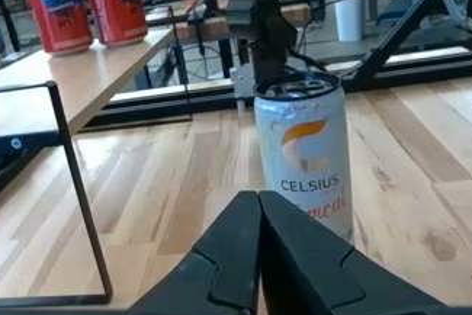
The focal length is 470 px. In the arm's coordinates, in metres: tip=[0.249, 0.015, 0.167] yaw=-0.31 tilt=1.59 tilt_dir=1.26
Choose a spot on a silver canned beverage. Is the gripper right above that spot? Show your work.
Silver canned beverage: pixel (299, 97)
Spot straight below the gripper: below the image
Error right in the image ~ 0.034 m
Error up in the image ~ 0.174 m
Image right, in the arm's axes = (cos(yaw), sin(yaw)) = (cos(-0.31), sin(-0.31)) = (0.952, -0.305)
Image up, in the arm's axes = (-sin(yaw), cos(yaw)) = (0.305, 0.952)
Move = error right * image right + error up * image up = 0.034 * (0.952, -0.305) + 0.174 * (0.305, 0.952) = (0.085, 0.155) m
Target = tip + move = (0.249, 0.015) + (0.085, 0.155) = (0.334, 0.170) m
Distance to move = sqrt(0.085**2 + 0.155**2) = 0.177 m
Lined up (within 0.02 m)? 0.177 >= 0.02, so no
